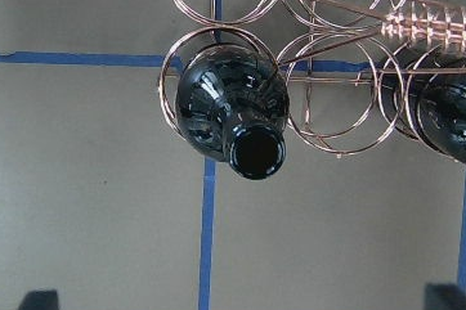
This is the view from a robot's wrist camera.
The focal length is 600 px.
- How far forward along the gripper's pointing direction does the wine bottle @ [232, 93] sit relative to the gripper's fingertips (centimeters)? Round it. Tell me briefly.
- 19 centimeters.
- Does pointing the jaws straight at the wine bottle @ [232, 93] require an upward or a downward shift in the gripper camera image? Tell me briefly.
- Should be up.
